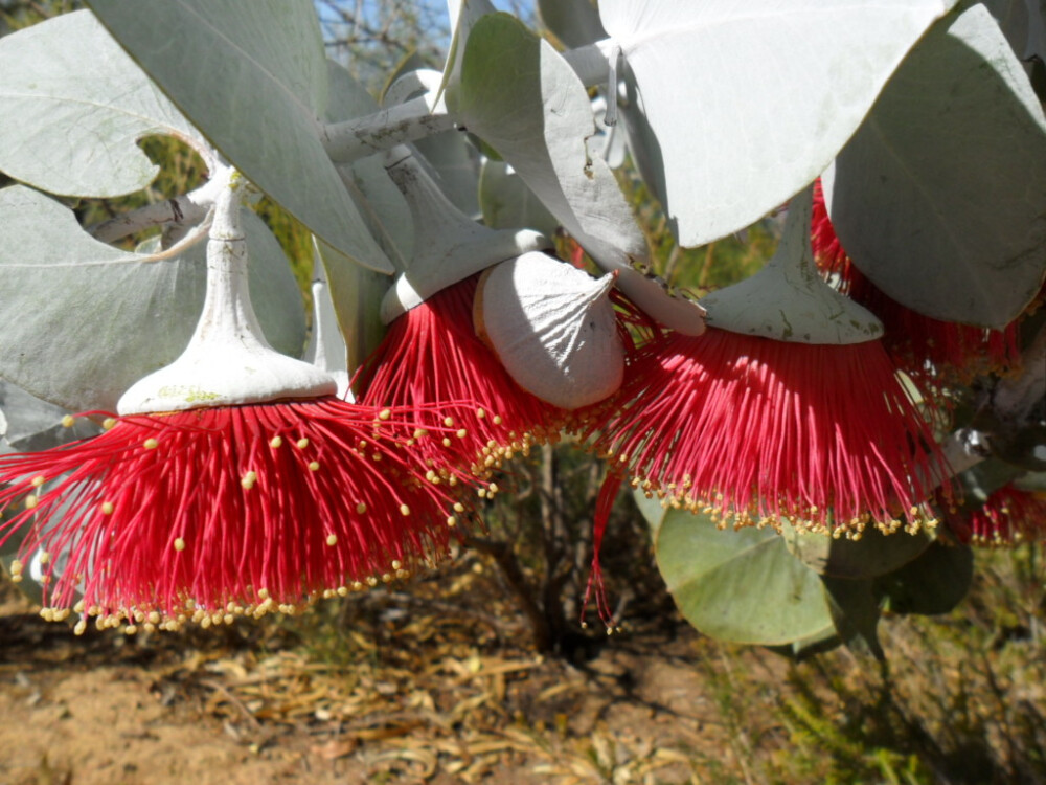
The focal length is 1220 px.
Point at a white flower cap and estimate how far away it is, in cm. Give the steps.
Location: (226, 336)
Opposite edges: (218, 405), (239, 173)
Apparent size = √((239 - 218)² + (405 - 173)²) = 233 px
Physical size ≈ 6.0 cm
Distance = focal length · physical size / apparent size = 1220 · 6.0 / 233 = 31.4 cm
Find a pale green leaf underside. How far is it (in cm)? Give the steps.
Location: (738, 583)
Opposite edges: (655, 539), (833, 629)
Apparent size = √((833 - 655)² + (629 - 539)²) = 199 px
Physical size ≈ 7.7 cm
Distance = focal length · physical size / apparent size = 1220 · 7.7 / 199 = 47.2 cm
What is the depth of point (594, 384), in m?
0.309
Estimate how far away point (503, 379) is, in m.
0.323
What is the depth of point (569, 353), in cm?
30.2
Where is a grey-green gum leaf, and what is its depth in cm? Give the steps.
Location: (556, 152)
Opposite edges: (475, 23), (691, 334)
Apparent size = √((691 - 475)² + (334 - 23)²) = 379 px
Physical size ≈ 8.8 cm
Distance = focal length · physical size / apparent size = 1220 · 8.8 / 379 = 28.3 cm
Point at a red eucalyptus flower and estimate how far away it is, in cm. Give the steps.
Location: (775, 409)
Opposite edges: (628, 381), (935, 444)
Apparent size = √((935 - 628)² + (444 - 381)²) = 313 px
Physical size ≈ 8.4 cm
Distance = focal length · physical size / apparent size = 1220 · 8.4 / 313 = 32.7 cm
